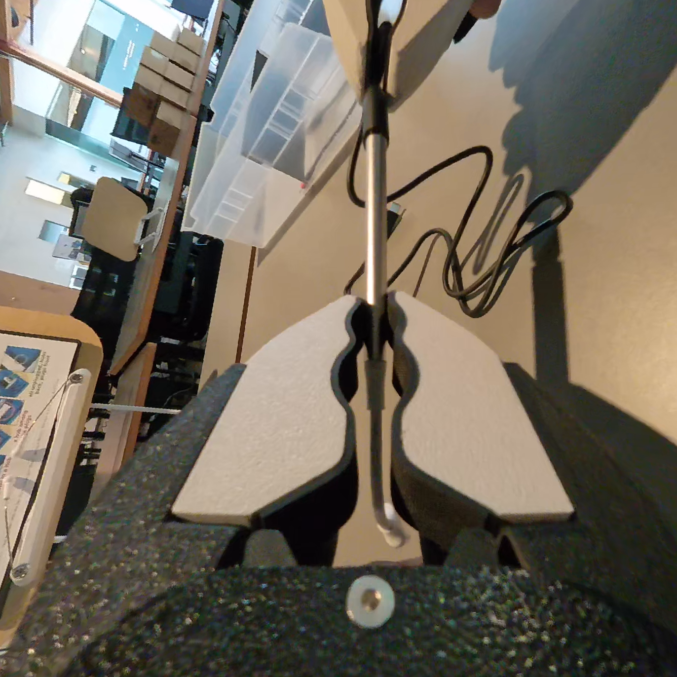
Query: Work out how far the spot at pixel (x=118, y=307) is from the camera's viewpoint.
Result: 93.9 in
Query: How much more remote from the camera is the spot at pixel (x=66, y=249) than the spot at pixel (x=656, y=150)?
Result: 168.0 in
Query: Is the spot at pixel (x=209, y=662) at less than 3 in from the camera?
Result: yep
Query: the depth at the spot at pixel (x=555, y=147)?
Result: 7.7 in
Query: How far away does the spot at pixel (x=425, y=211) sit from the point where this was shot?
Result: 10.9 in
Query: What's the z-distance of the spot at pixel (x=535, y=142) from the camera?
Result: 8.2 in
